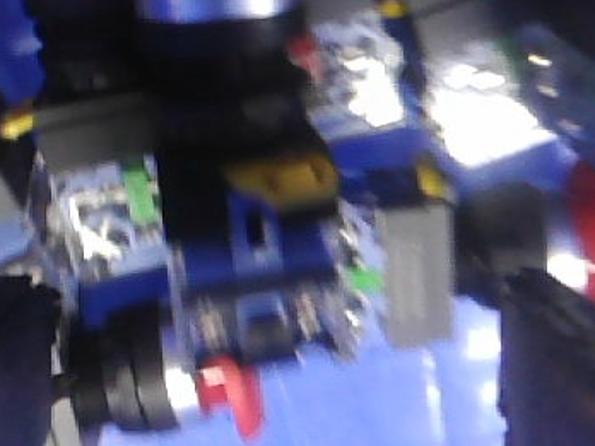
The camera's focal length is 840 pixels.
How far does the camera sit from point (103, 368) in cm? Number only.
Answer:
17.1
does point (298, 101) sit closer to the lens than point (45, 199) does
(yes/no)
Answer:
Yes.
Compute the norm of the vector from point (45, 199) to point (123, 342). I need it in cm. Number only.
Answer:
3.7
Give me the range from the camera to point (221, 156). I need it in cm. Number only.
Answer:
12.9
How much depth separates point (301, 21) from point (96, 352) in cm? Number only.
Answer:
4.4
